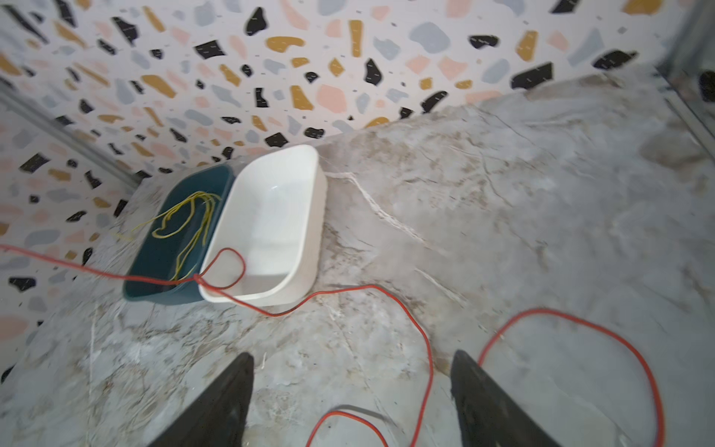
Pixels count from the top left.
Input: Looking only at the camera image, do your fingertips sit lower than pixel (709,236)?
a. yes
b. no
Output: a
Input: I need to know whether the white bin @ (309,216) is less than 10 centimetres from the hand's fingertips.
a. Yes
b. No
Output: b
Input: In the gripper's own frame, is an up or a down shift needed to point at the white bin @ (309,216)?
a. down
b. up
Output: a
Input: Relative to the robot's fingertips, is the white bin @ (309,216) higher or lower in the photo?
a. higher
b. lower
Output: a
